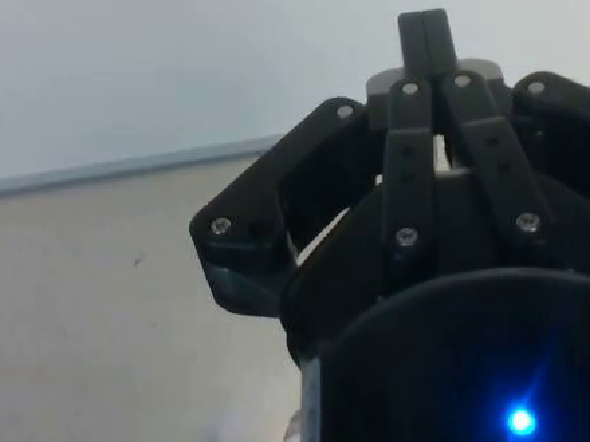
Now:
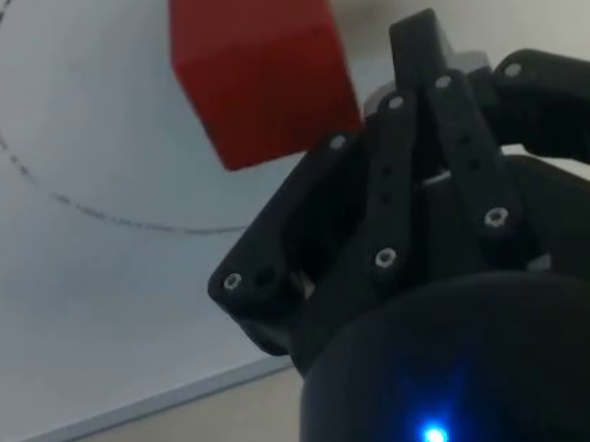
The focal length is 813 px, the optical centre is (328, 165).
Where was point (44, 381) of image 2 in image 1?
[77, 107]
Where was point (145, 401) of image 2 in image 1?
[147, 157]
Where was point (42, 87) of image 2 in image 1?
out of view
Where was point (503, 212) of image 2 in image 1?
moved
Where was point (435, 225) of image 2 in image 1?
moved
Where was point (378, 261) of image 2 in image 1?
moved
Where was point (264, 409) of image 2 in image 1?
hidden
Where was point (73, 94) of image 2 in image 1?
out of view
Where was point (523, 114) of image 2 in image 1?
moved
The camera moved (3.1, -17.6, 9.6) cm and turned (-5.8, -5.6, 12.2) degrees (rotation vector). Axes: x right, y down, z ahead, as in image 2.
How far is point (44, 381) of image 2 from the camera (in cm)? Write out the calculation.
In image 1: (77, 107)
Lens distortion: small
With the camera's turn undone = (77, 107) rotated by (5.8, 5.6, -12.2) degrees = (144, 72)
Disparity in y = 72 - 381 = -309 px
Pixels from centre = 72 - 165 = -93 px
Depth = (focal length · move down - pixels from centre · move ahead) / disparity = (813 · (-17.6) - (-93) · 9.6) / (-309) = (-14308.8 - (-892.8)) / (-309) = -13416 / (-309) = 43.4 cm
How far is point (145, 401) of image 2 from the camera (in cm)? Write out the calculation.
In image 1: (147, 157)
Lens distortion: small
With the camera's turn undone = (147, 157) rotated by (5.8, 5.6, -12.2) degrees = (222, 105)
Disparity in y = 105 - 401 = -296 px
Pixels from centre = 105 - 165 = -60 px
Depth = (focal length · move down - pixels from centre · move ahead) / disparity = (813 · (-17.6) - (-60) · 9.6) / (-296) = (-14308.8 - (-576)) / (-296) = -13732.8 / (-296) = 46.4 cm
